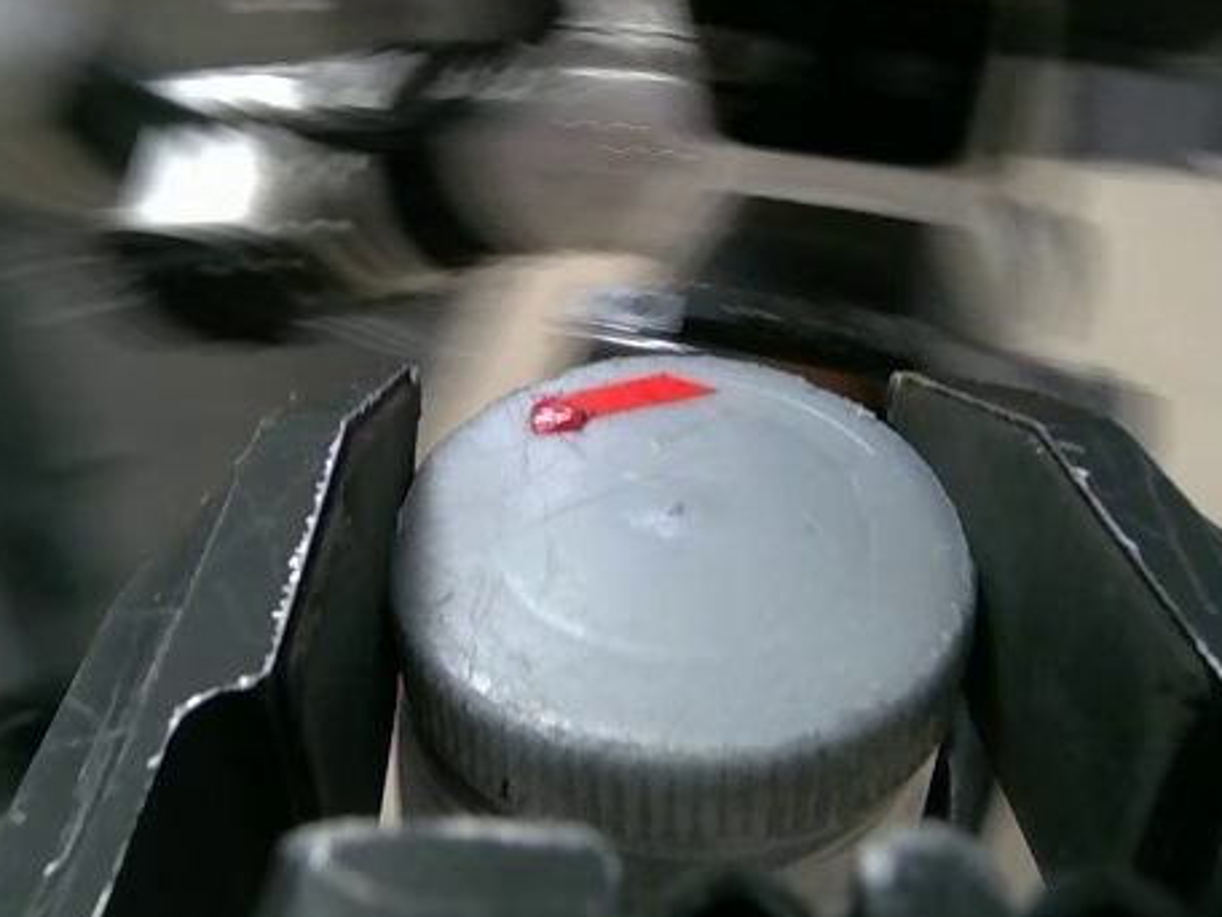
1. Let's figure out how wide the round grey ribbed screw lid is.
(a) 0.9 cm
(b) 1.5 cm
(c) 2.5 cm
(d) 4.2 cm
(d) 4.2 cm
2. Camera distance of the round grey ribbed screw lid?
(a) 2.3 cm
(b) 5.0 cm
(c) 3.4 cm
(d) 7.5 cm
(d) 7.5 cm
